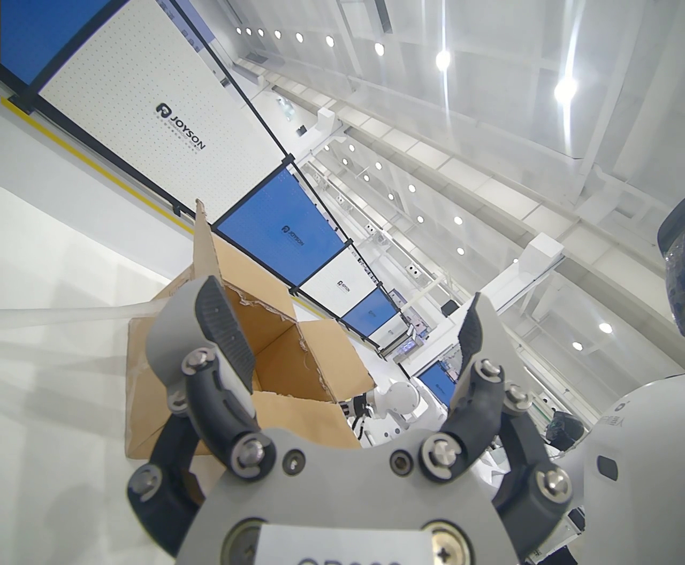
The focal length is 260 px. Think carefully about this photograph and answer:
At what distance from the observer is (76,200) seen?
1393mm

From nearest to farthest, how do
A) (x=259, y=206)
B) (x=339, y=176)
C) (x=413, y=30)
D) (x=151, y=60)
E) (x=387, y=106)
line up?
1. (x=151, y=60)
2. (x=259, y=206)
3. (x=413, y=30)
4. (x=387, y=106)
5. (x=339, y=176)

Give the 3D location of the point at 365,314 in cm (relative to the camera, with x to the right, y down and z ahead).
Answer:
(37.5, 62.4, 517.6)

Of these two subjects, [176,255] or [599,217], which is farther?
[599,217]

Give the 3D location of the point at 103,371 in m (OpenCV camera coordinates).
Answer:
(-0.351, 0.126, 0.347)

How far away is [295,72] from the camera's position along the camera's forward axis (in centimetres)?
732.3

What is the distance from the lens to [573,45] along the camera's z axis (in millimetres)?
2841

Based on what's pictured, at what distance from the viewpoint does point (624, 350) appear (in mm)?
4631

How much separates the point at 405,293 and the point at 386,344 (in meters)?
1.564

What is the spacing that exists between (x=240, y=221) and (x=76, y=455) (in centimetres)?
267.2

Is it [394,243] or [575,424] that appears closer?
[575,424]

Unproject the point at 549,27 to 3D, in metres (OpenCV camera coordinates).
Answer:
(2.662, -3.370, 2.920)

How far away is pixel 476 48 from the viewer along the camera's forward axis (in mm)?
3877

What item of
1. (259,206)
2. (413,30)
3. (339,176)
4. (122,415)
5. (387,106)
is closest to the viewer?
(122,415)

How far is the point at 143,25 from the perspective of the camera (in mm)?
1430

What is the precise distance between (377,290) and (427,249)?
3411 millimetres

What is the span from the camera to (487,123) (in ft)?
15.603

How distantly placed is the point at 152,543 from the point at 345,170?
8.602 metres

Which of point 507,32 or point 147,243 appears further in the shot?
point 507,32

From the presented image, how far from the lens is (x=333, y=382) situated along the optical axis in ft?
1.922

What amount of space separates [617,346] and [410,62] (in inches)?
279.34

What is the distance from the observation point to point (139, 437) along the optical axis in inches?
11.88

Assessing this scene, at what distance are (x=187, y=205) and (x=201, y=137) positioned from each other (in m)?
0.619
